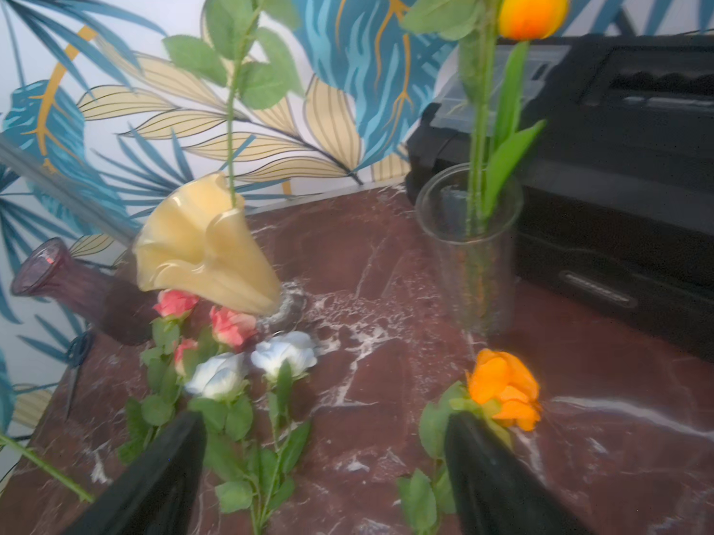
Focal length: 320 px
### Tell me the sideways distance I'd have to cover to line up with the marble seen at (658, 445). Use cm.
29.6cm right.

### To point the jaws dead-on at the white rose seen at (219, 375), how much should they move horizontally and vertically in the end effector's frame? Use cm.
14.4cm left, then 26.7cm down.

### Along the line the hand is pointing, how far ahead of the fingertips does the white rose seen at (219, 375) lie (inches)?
10.3in.

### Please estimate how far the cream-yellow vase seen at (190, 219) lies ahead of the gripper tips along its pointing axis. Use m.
0.331m.

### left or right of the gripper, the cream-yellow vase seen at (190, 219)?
Left.

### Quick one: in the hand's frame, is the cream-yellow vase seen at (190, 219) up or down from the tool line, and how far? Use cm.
7.8cm down.

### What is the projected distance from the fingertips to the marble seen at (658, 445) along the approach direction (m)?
0.121m.

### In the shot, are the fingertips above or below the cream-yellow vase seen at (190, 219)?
Below.

